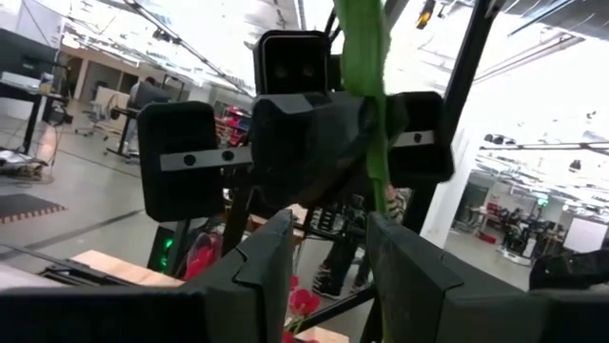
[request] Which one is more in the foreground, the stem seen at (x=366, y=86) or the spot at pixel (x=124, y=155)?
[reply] the stem seen at (x=366, y=86)
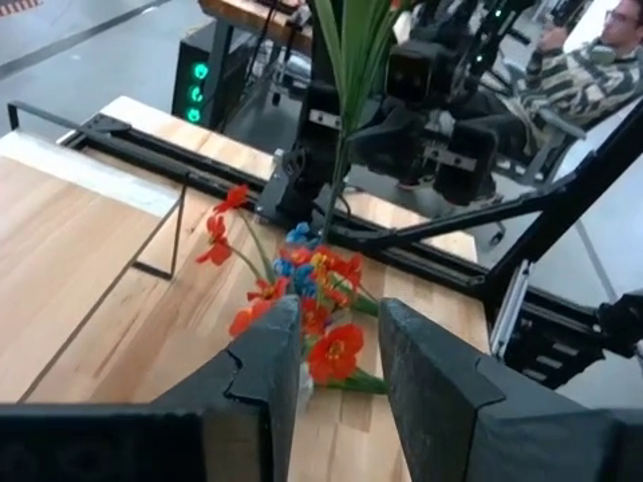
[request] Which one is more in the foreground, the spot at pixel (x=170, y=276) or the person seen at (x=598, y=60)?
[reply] the spot at pixel (x=170, y=276)
